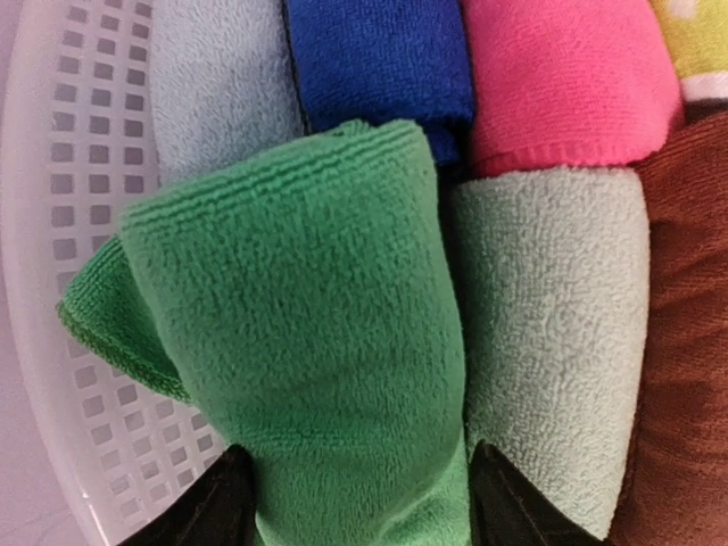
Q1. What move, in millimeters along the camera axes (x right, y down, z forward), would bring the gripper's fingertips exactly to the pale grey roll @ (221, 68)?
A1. (-41, -110, 4)

